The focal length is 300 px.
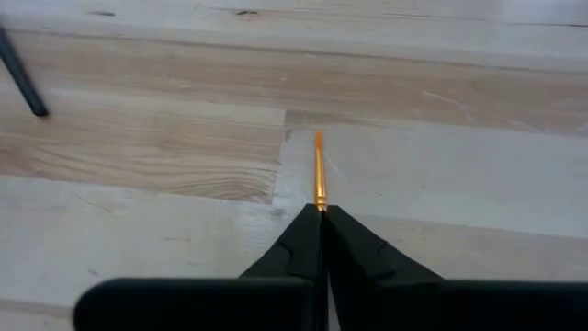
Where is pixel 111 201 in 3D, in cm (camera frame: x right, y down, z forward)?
(-6.0, 1.1, 9.8)

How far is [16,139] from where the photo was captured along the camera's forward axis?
0.348 feet

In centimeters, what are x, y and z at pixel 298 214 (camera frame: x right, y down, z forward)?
(0.1, 1.5, 9.6)

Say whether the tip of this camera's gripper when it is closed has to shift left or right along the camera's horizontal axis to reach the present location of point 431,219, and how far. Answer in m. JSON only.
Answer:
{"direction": "right", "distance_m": 0.034}

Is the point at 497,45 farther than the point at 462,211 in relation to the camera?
Yes

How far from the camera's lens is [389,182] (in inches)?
4.03

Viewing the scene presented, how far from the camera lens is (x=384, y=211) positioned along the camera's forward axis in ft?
0.32

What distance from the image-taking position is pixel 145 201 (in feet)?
0.32

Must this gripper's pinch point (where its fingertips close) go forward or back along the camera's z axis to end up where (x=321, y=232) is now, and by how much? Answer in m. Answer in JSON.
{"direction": "back", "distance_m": 0.024}

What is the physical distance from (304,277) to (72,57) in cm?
13.0

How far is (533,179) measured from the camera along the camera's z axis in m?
0.10

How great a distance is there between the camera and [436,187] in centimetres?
10.2

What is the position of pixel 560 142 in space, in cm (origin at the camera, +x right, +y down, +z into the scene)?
(9.9, -1.0, 11.0)

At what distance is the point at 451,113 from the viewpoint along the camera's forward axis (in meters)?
0.11

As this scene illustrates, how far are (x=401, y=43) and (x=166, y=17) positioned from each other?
102 millimetres

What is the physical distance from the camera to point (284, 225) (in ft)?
0.32

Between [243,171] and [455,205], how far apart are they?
72mm

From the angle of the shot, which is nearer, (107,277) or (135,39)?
(107,277)

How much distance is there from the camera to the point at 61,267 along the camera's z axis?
0.09m

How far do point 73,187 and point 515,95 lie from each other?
167 mm

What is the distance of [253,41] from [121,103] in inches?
2.26

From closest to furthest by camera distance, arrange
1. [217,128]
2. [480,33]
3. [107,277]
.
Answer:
[107,277]
[217,128]
[480,33]

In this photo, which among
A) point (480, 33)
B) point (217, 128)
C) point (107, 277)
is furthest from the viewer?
point (480, 33)

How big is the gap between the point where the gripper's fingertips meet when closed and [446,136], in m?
0.05

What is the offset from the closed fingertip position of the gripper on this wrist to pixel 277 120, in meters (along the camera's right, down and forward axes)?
(-0.017, -0.036, 0.002)

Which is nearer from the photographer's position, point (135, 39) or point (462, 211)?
point (462, 211)

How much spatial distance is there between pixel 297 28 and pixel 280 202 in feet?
0.26
